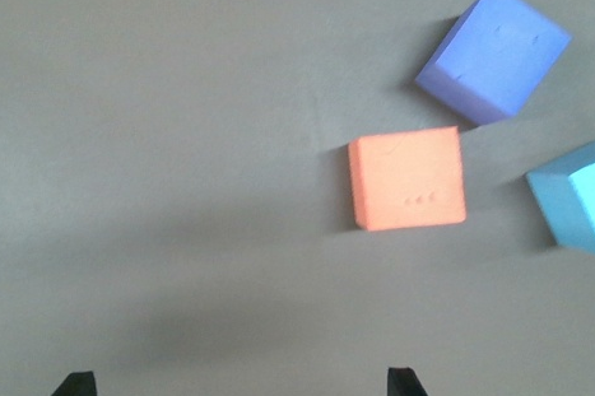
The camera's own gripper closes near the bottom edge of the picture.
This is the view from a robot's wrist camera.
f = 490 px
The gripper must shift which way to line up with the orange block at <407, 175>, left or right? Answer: right
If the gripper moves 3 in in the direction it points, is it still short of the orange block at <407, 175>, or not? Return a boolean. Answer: True
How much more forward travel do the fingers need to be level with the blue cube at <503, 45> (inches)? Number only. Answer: 5.9
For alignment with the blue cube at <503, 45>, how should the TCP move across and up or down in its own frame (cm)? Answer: right: 15.2 / up: 13.7
